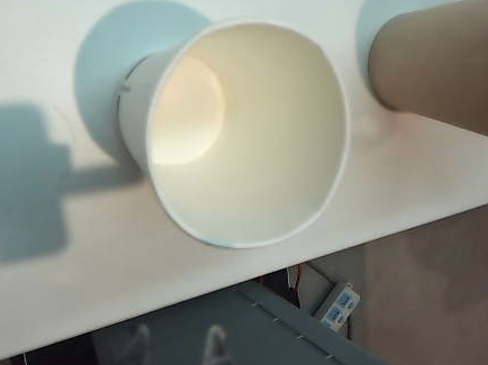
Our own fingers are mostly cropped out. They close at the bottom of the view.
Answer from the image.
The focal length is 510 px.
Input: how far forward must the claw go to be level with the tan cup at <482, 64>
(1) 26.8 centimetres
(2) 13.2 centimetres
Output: (2) 13.2 centimetres
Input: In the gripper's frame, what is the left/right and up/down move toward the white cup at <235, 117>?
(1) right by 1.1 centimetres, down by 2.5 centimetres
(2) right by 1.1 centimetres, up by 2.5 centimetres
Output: (1) right by 1.1 centimetres, down by 2.5 centimetres
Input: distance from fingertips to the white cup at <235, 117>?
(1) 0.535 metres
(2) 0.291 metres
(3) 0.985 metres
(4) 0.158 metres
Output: (4) 0.158 metres
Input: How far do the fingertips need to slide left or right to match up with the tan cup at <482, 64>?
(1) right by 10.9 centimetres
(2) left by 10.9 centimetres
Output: (1) right by 10.9 centimetres
